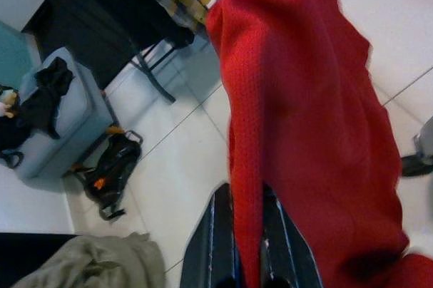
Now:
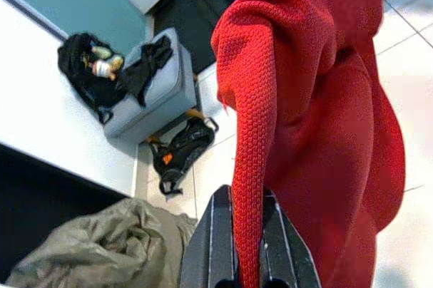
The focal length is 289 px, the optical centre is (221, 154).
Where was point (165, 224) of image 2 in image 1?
[119, 250]
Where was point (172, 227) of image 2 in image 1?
[127, 250]
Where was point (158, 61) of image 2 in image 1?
[58, 87]
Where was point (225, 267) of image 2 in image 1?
on the gripper
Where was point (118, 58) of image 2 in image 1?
[10, 93]
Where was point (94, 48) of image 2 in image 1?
out of view
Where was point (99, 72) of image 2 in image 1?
out of view
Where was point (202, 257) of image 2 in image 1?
on the gripper
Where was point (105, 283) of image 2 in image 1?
out of view
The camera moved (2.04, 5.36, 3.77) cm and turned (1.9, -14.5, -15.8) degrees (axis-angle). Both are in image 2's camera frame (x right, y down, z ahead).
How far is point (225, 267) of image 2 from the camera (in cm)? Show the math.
In image 1: it moves with the camera, so can't triangulate
Depth ≈ 6.7 cm
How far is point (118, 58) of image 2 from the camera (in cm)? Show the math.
In image 1: (10, 93)
Lens distortion: small
With the camera's turn undone = (10, 93) rotated by (-1.9, 14.5, 15.8) degrees = (126, 71)
Parallax in y = 71 - 58 = 13 px
Pixels from centre = 71 - 154 = -83 px
Depth = (focal length · move down - pixels from centre · move ahead) / parallax = (289 · 5.36 - (-83) · 3.77) / 13 = (1549.04 - (-312.91)) / 13 = 1861.95 / 13 = 143.2 cm
